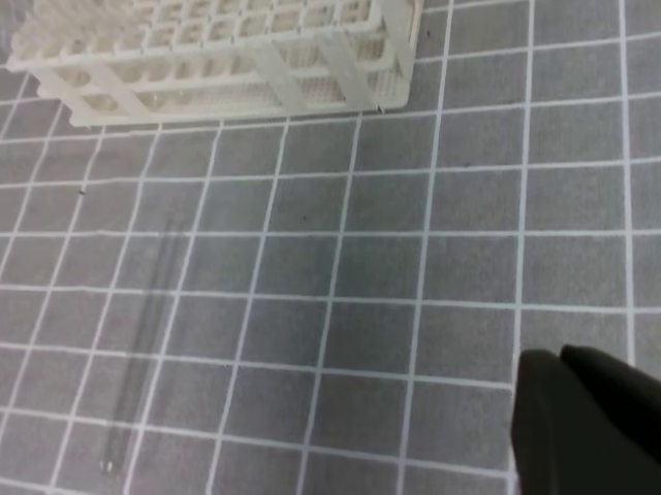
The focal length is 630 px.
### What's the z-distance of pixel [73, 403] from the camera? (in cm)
It's about 35.5 cm away.

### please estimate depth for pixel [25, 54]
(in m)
0.398 m, roughly.

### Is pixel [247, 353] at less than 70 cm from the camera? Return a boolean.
true

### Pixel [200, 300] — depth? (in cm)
About 35.2 cm from the camera.

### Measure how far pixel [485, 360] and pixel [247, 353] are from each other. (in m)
0.121 m

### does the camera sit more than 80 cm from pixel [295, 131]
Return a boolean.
false

